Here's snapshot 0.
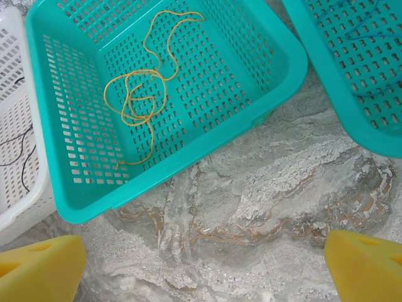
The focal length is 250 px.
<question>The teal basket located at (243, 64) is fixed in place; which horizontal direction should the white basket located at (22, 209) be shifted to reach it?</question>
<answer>right</answer>
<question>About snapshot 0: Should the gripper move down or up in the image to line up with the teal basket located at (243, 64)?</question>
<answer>up</answer>
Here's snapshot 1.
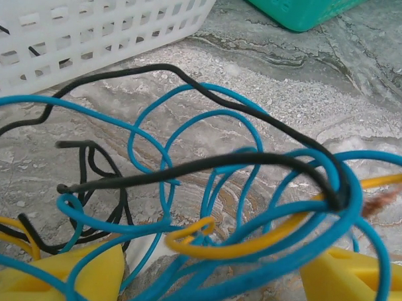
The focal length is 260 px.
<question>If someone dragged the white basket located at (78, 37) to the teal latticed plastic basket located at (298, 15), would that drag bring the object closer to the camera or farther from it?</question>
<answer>farther</answer>
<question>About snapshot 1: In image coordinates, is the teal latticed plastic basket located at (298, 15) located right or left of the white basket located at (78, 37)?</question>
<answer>right</answer>
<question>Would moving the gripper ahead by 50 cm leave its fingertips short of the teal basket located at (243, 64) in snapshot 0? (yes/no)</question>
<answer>no</answer>
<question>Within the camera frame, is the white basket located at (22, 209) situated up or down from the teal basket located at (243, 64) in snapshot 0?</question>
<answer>down</answer>
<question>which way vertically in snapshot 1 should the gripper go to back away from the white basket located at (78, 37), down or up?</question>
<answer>down</answer>
